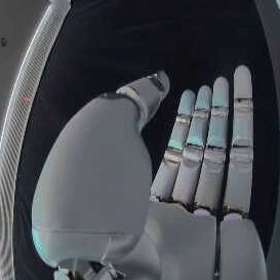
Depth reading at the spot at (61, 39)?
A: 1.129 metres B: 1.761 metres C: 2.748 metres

A

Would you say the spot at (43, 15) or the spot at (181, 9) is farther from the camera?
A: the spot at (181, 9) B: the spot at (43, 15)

B

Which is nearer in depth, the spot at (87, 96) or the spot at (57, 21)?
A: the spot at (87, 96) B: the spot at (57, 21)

A

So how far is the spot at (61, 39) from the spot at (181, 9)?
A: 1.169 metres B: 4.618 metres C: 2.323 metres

A

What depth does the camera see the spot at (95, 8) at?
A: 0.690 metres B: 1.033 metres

B

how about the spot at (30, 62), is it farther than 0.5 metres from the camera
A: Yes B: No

A

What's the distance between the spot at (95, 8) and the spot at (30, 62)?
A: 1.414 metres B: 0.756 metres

B

